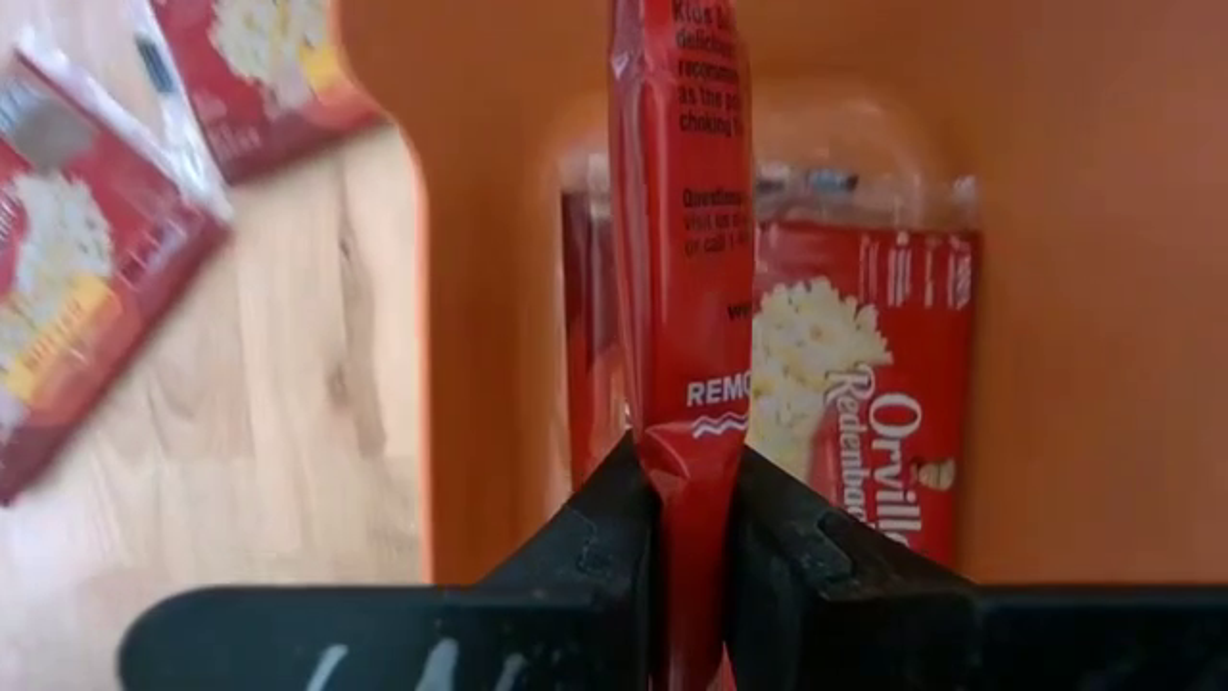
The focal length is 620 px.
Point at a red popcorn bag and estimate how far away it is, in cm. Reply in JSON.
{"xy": [680, 73], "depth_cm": 6.5}
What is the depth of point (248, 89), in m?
0.23
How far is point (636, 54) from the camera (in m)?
0.07
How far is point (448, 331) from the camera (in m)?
0.19
